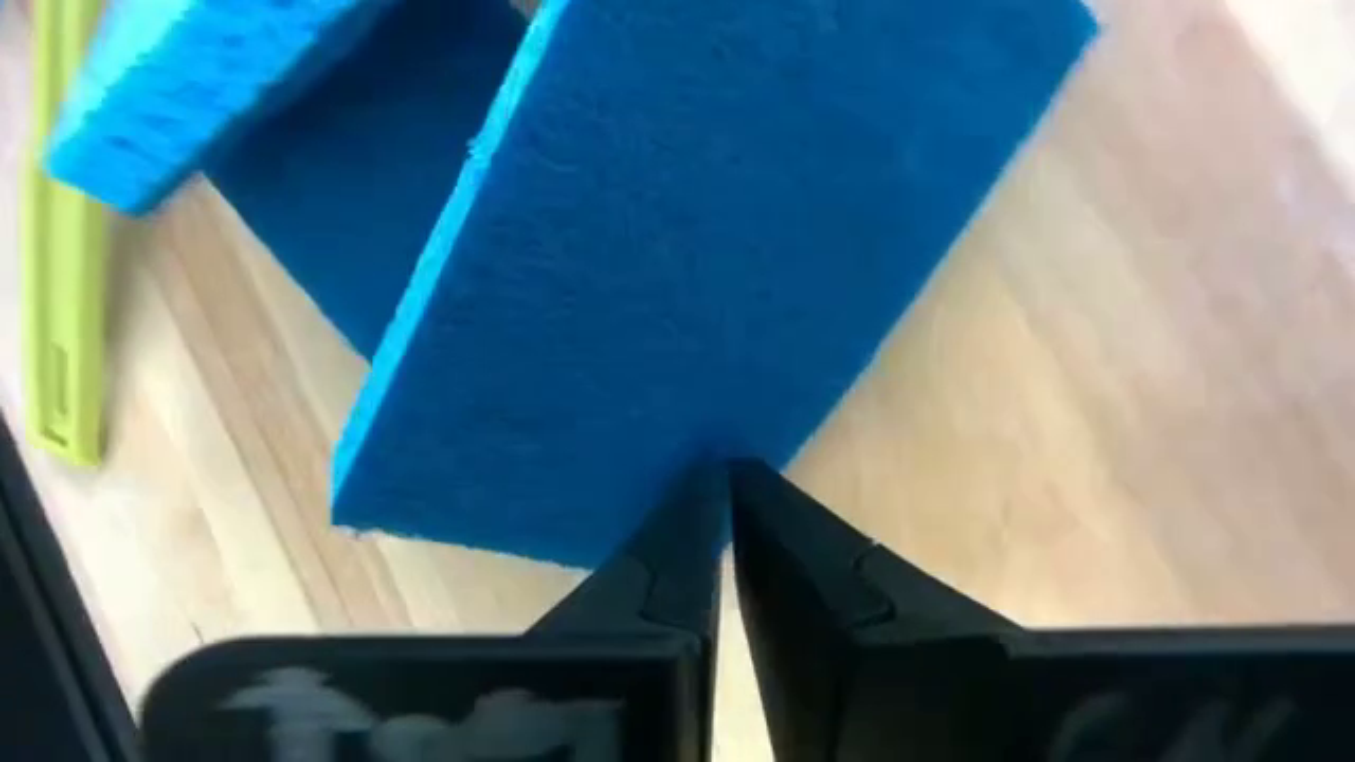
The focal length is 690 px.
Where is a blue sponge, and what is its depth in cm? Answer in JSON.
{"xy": [742, 151], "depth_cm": 8.2}
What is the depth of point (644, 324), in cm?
8.9
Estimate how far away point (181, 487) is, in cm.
16.4
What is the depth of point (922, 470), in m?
0.110
